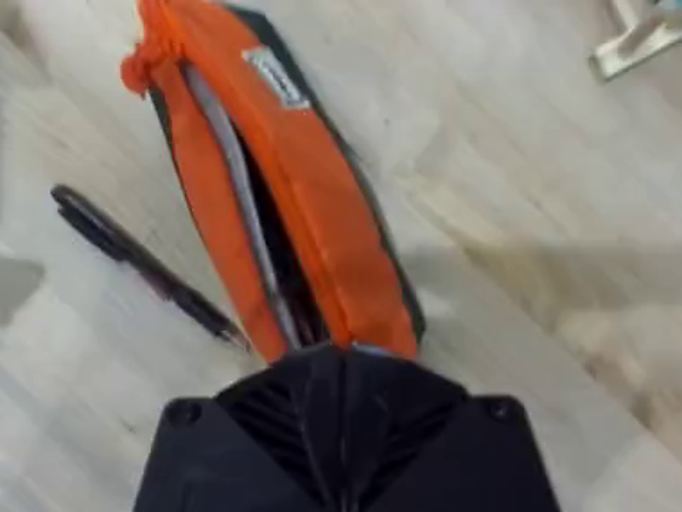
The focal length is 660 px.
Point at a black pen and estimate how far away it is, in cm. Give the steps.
Location: (85, 216)
Opposite edges: (52, 190), (241, 347)
Apparent size = √((241 − 52)² + (347 − 190)²) = 246 px
Actual size ≈ 14.0 cm
Depth = focal length × actual size ÷ apparent size = 660 × 14.0 ÷ 246 = 37.6 cm
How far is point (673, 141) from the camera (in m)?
0.354
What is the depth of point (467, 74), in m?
0.360
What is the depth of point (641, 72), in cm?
35.2
